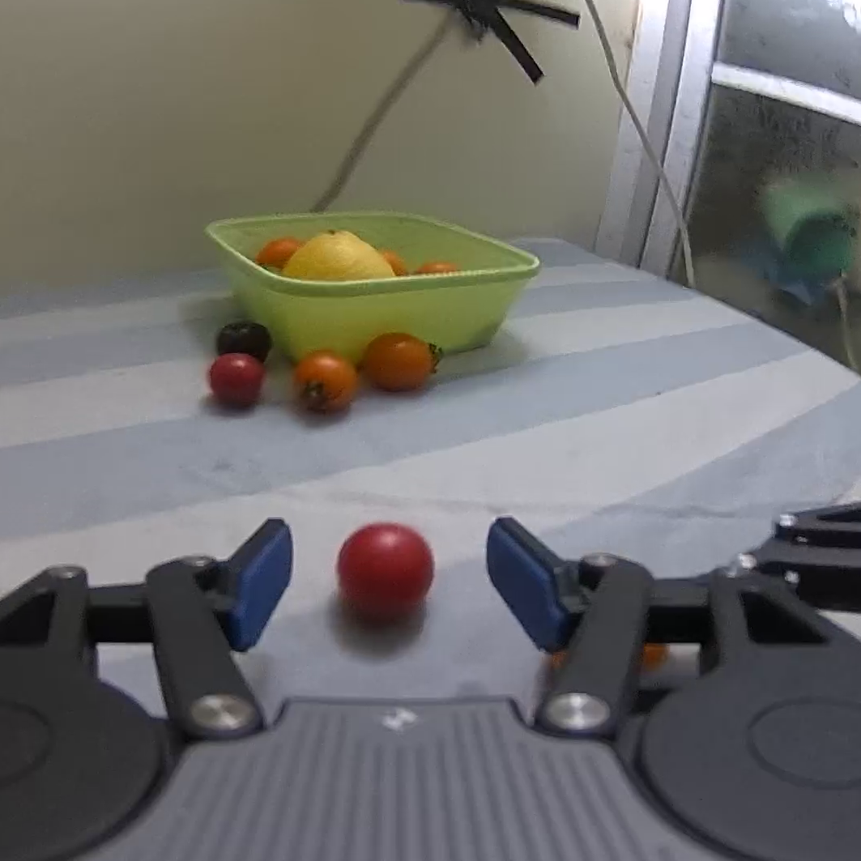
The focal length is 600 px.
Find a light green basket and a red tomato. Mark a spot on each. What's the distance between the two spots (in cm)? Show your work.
Light green basket: pixel (454, 313), depth ≈ 33.7 cm
Red tomato: pixel (386, 564), depth ≈ 17.1 cm
Gap in the image plane ≈ 10.1 cm
Depth gap = 33.7 − 17.1 = 16.6 cm
Distance = √(gap in the image plane² + depth gap²) = √(10.1² + 16.6²) = 19.4 cm
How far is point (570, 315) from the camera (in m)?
0.451
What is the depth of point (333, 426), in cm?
28.1
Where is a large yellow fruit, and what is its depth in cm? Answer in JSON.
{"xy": [337, 253], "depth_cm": 32.2}
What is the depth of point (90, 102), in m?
0.382
